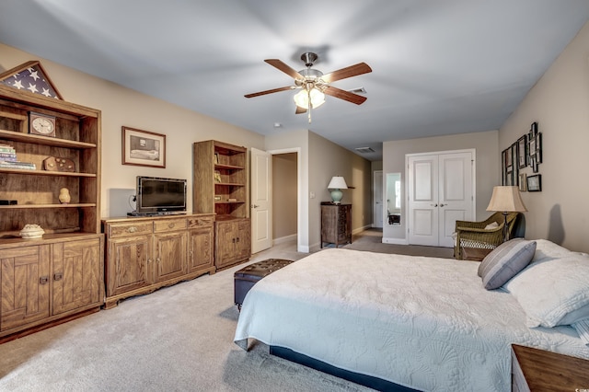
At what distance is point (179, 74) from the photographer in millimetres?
2900

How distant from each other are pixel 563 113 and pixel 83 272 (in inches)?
183

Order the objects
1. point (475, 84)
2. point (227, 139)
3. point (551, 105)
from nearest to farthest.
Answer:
point (551, 105), point (475, 84), point (227, 139)

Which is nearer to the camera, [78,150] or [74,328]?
[74,328]

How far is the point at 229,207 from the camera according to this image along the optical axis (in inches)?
194

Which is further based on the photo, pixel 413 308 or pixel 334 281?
pixel 334 281

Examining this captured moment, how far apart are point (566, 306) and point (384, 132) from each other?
4.76 meters

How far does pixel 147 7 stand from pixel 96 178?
1692mm

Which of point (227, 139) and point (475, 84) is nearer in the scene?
point (475, 84)

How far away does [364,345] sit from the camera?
4.57 ft

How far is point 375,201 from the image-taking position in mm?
9344

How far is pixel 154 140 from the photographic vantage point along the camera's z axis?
3627 mm

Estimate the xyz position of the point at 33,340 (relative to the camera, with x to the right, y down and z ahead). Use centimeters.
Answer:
(-205, 114, 210)

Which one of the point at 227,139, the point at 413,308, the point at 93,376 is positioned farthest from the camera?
the point at 227,139

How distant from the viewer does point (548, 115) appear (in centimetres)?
276

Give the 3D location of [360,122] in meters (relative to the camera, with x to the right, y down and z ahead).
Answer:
(1.18, -1.31, 4.80)

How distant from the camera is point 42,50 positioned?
2.46 m

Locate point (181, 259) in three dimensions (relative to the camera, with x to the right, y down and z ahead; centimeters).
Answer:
(-144, 82, 342)

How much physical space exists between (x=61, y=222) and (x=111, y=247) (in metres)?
0.61

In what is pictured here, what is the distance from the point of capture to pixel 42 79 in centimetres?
255

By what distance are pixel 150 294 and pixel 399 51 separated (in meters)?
3.62

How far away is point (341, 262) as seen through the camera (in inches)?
91.3

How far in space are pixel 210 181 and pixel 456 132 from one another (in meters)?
5.04
